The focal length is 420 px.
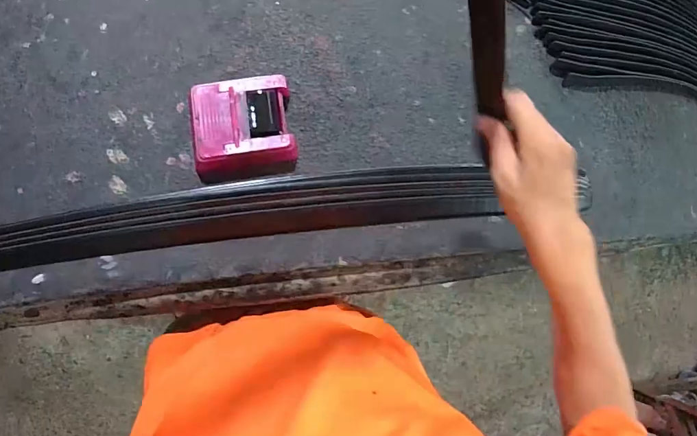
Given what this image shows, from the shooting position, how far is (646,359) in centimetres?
168.3

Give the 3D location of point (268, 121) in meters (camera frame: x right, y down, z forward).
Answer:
(-0.085, -0.107, 0.447)

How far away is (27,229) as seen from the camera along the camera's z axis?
1.284 feet

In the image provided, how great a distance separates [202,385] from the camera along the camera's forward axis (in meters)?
0.31

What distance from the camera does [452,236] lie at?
52.0 cm

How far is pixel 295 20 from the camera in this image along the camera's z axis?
1.625ft

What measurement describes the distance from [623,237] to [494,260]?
0.877 feet

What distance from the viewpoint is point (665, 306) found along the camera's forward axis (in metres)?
1.70

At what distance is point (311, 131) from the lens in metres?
0.49

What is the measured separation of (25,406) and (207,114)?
4.426 ft

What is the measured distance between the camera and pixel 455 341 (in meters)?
1.42

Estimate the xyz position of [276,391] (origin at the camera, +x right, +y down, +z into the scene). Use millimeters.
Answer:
(-52, 127, 290)

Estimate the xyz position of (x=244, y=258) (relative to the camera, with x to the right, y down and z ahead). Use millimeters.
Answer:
(-114, 43, 454)

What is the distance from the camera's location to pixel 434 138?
0.52m
